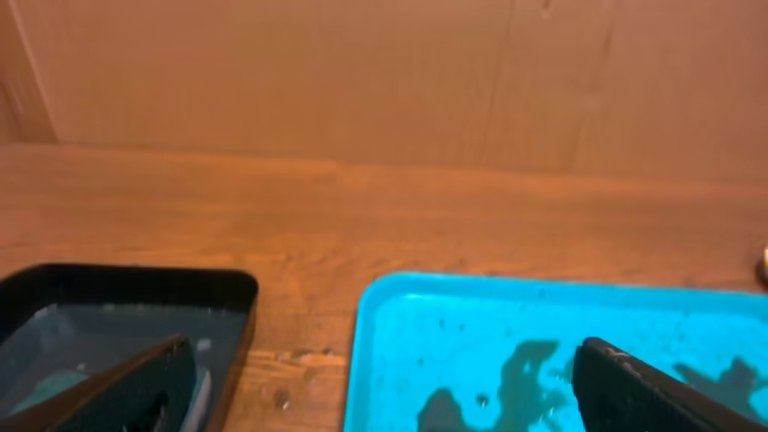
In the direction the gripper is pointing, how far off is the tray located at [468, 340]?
Approx. 16.4 cm.

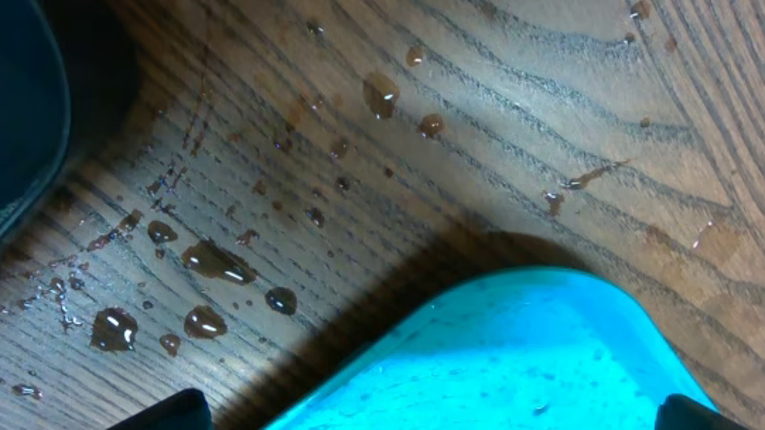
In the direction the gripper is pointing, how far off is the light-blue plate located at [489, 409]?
Approx. 4.8 cm.

